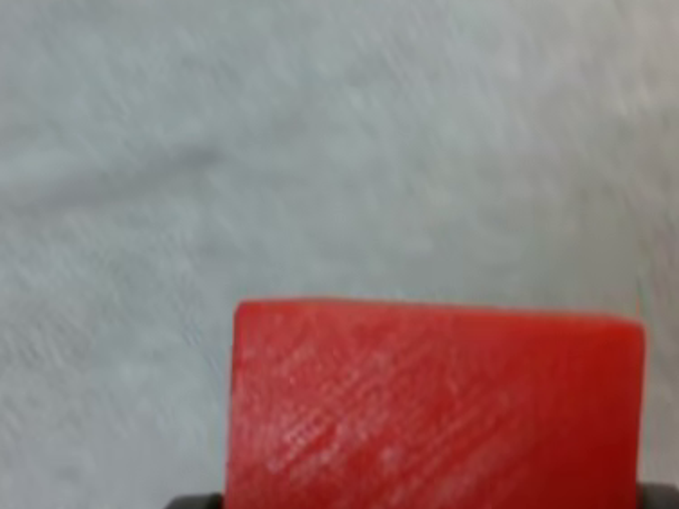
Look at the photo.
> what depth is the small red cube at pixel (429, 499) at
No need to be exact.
4 inches
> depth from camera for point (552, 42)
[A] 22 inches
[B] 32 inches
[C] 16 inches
C
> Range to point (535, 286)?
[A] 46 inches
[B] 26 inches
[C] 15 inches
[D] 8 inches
C
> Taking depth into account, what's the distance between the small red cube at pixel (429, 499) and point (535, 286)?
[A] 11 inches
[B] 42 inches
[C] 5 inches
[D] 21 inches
A
